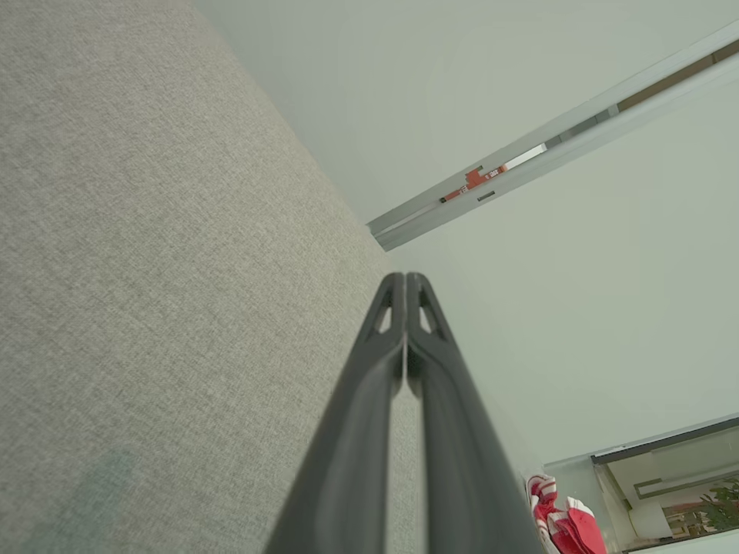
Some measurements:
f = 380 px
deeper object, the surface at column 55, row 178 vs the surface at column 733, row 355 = The surface at column 733, row 355
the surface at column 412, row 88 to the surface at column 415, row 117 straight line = 2 inches
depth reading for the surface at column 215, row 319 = 8 inches
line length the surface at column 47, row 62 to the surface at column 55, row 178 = 3 inches
